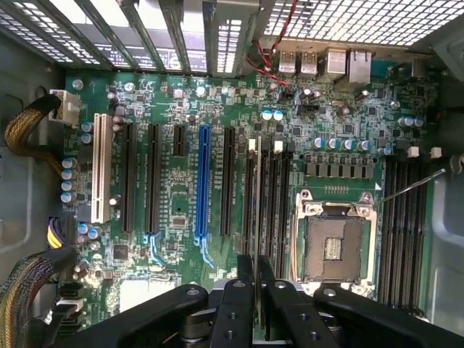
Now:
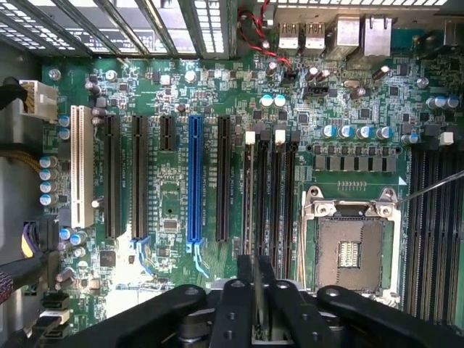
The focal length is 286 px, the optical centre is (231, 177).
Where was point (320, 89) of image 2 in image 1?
[311, 107]
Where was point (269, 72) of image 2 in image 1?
[269, 90]
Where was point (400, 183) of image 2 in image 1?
[376, 188]
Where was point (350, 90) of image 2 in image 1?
[336, 109]
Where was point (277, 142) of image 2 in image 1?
[275, 151]
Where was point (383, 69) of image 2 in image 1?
[363, 92]
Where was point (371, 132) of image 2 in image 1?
[353, 144]
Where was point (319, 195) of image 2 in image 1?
[309, 197]
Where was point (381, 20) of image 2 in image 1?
[363, 54]
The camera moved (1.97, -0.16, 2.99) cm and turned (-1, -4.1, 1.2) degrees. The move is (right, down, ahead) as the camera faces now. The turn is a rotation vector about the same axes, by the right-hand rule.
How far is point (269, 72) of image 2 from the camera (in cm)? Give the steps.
Match in image 1: (269, 90)
Lens distortion: small
Corrected for the turn = (269, 90) rotated by (1, 4.1, -1.2) degrees = (288, 82)
Parallax in x = 288 - 269 = 19 px
Pixels from centre = 288 - 231 = 57 px
Depth = (focal length × move right - pixels from centre × move ahead) / parallax = (286 × 1.97 - 57 × 2.99) / 19 = (563.42 - 170.43) / 19 = 392.99 / 19 = 20.7 cm
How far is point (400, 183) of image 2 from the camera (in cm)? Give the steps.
Match in image 1: (376, 188)
Lens distortion: small
Corrected for the turn = (376, 188) rotated by (1, 4.1, -1.2) degrees = (403, 180)
Parallax in x = 403 - 400 = 3 px, too small to triangulate
Estimated depth ≈ 21.1 cm
